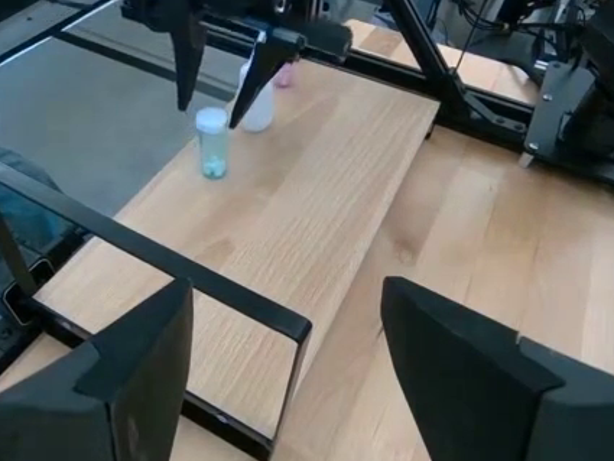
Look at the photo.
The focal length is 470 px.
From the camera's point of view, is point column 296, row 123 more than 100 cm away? Nope.
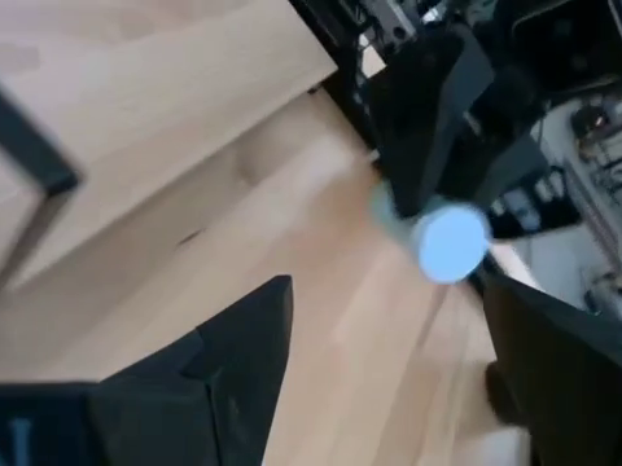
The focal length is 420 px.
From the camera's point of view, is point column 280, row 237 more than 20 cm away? Yep.
